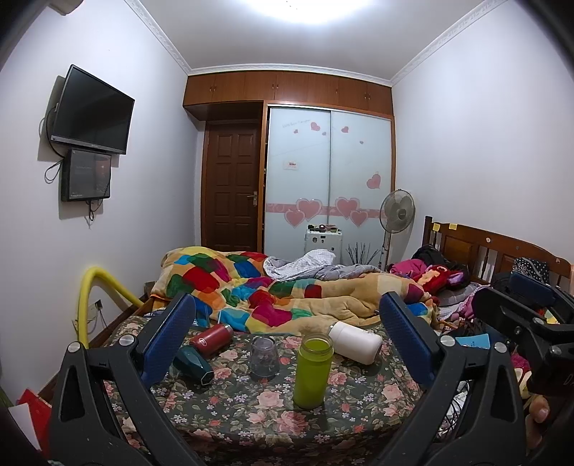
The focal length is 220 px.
> Am I right that the dark teal cup at (194, 364) is closer to the camera than the red bottle at (212, 333), or not?
yes
> Am I right that the white cup at (356, 342) is closer to the camera than point (456, 290), or not?
yes
> Am I right that the upright green cup at (311, 369) is closer to the camera than point (286, 157), or not?
yes
> Am I right that point (417, 253) is closer to the camera than the floral-clothed table at (272, 405), or not?
no
> I want to know how far point (346, 139) is from the camera. Roughly is fine.
Close to 2.3 m.
> Guess how far point (276, 90) is from the lens. Roughly is fine.
It's roughly 2.2 m from the lens.
